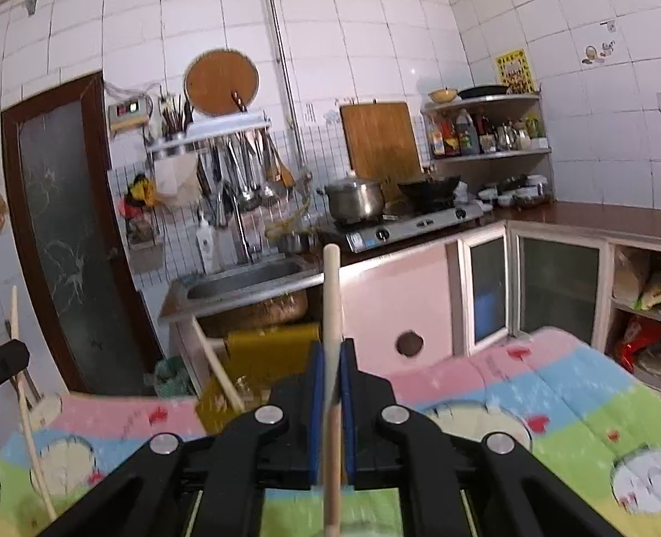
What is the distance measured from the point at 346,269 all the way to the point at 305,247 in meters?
0.436

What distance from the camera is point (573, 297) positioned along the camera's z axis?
1203 mm

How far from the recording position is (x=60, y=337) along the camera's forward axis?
135.4 cm

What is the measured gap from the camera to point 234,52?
141.0 centimetres

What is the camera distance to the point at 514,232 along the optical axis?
1.426 metres

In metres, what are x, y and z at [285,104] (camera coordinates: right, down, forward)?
(-0.226, -0.825, 1.573)

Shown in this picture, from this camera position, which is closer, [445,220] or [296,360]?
[296,360]

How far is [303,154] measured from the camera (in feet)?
5.347

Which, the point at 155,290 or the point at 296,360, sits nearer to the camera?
the point at 296,360

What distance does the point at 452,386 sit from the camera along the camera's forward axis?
1.424ft

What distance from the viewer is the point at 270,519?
284 millimetres

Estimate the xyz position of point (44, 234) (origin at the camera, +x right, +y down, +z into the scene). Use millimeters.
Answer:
(-1434, -157, 1257)

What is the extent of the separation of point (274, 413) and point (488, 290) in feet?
5.341

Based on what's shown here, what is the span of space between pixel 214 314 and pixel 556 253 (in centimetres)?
140.8

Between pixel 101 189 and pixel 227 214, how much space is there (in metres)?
0.657

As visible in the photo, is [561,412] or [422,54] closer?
[561,412]

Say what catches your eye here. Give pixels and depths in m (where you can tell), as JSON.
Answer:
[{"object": "pot", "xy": [353, 198], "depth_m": 1.376}, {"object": "gas stove", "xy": [417, 223], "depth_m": 1.369}, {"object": "cartoon-print quilt", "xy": [577, 395], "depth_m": 0.326}, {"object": "steel sink", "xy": [240, 284]}]

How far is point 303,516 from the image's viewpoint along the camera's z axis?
0.934 feet
